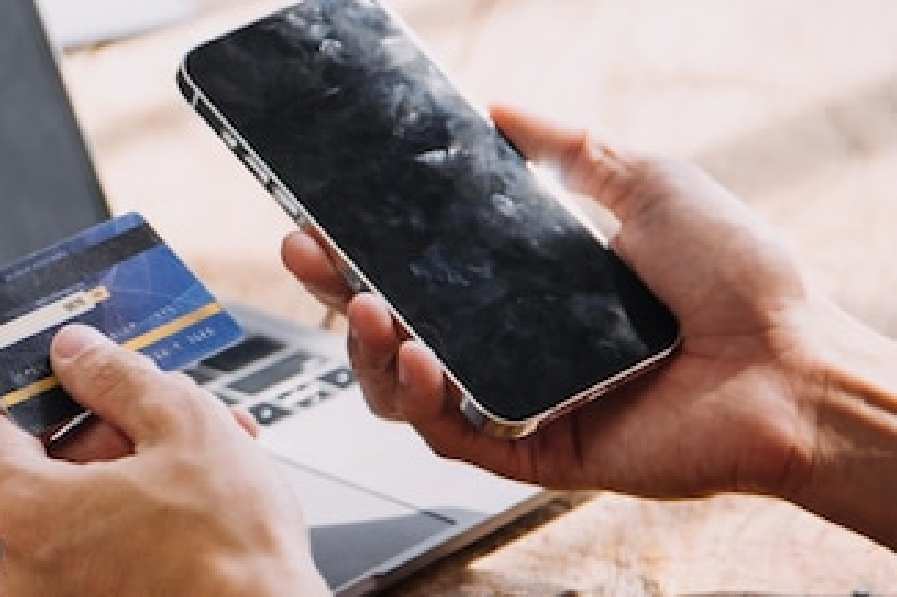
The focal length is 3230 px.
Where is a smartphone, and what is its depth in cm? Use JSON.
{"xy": [427, 207], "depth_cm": 94.6}
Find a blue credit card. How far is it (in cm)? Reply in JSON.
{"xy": [89, 295], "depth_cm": 90.5}
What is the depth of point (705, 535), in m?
0.94
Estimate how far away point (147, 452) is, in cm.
84.1
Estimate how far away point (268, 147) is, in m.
0.95
